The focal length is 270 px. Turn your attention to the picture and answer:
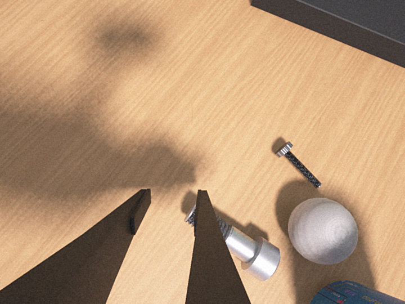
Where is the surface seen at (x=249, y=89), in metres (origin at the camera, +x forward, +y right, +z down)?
(0.217, 0.037, -0.050)

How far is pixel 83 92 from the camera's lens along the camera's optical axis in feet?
0.645

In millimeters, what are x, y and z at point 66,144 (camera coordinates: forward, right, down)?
(188, -95, -5)

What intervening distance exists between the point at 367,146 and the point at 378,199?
0.043 metres

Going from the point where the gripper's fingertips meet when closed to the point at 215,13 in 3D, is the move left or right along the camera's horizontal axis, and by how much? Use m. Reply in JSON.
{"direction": "right", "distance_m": 0.029}

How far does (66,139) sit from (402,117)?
27.3 cm

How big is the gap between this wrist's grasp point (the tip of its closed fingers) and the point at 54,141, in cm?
9.4

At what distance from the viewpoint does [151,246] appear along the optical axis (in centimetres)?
18.3

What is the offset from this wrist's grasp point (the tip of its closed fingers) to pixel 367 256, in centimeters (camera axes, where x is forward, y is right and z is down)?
(3.6, 14.3, 5.2)

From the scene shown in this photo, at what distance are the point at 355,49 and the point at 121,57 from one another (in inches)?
7.95

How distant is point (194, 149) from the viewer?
20.1 cm

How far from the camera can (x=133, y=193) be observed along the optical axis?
0.618 ft

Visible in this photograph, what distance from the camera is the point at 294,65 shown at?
0.228 m

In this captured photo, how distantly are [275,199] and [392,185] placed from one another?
0.102 m

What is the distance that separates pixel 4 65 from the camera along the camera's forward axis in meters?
0.192

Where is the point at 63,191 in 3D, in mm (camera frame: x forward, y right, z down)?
(182, -94, 26)

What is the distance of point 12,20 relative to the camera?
0.199m

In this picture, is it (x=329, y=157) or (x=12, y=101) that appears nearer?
(x=12, y=101)

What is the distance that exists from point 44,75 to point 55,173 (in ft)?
0.240

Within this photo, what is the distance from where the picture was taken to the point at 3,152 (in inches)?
7.12

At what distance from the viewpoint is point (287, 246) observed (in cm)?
19.7

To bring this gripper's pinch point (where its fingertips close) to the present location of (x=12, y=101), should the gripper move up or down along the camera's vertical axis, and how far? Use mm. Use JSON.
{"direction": "up", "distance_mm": 63}

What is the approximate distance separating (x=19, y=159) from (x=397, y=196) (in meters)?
0.286

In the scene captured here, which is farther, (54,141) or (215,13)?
(215,13)
